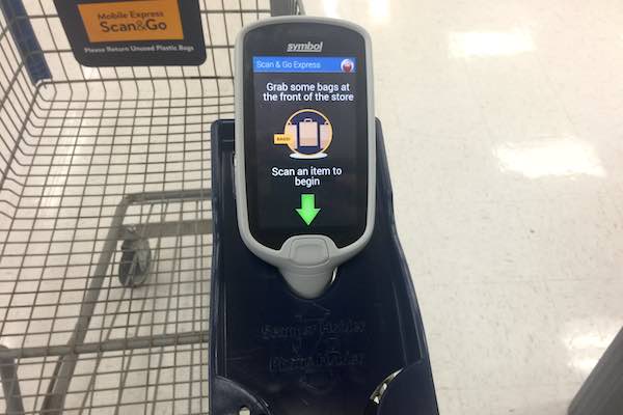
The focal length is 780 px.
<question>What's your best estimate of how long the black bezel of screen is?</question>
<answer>Approximately 4.0 inches</answer>
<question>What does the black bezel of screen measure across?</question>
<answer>Approximately 2.3 inches</answer>
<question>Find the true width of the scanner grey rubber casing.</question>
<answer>Approximately 2.6 inches</answer>
